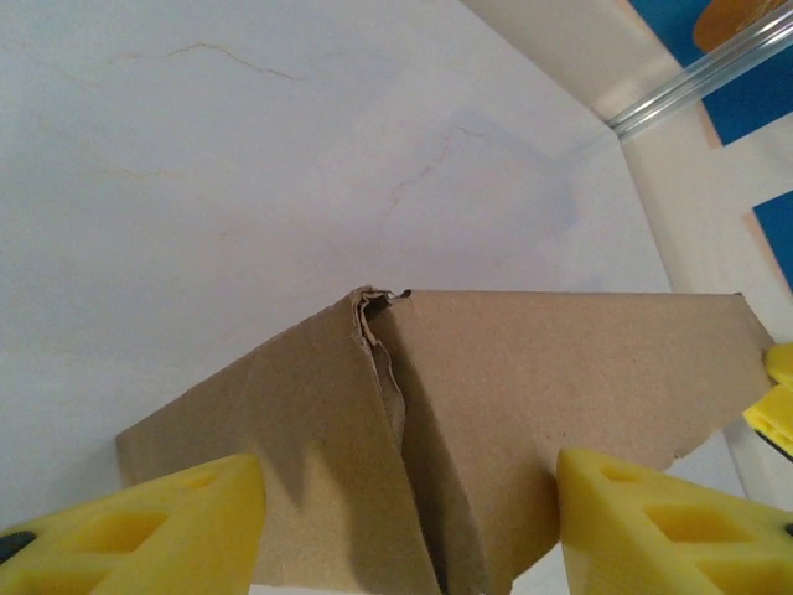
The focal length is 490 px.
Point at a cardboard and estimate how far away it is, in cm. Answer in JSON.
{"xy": [477, 383], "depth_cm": 9.6}
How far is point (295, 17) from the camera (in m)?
0.355
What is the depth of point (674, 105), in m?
0.802
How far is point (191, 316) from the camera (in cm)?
22.2
